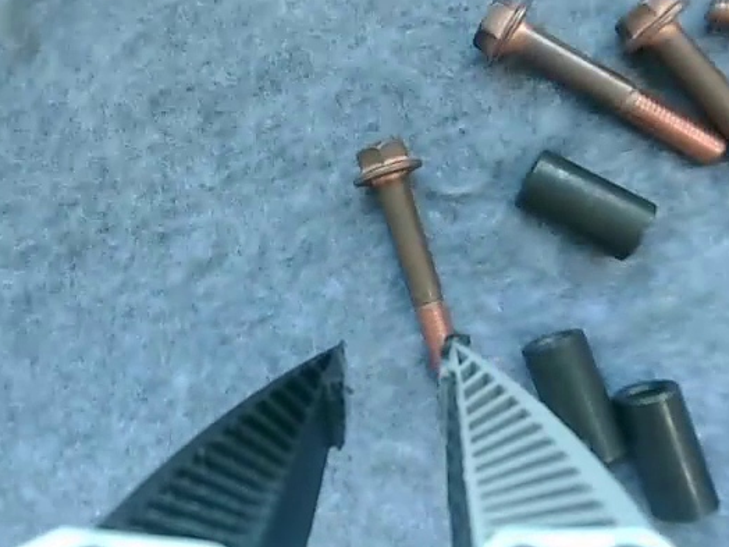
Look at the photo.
When you look at this photo, can you tell me which of the two, the spot at (298, 17) or the spot at (285, 501), is positioned farther away from the camera that took it?
(a) the spot at (298, 17) (b) the spot at (285, 501)
Answer: (a) the spot at (298, 17)
Find the depth of the spot at (57, 75).
(a) 206 mm (b) 579 mm (c) 345 mm
Answer: (a) 206 mm
Which is closer to the camera if you compare the spot at (301, 436) and the spot at (635, 156)?
(a) the spot at (635, 156) (b) the spot at (301, 436)
Answer: (b) the spot at (301, 436)
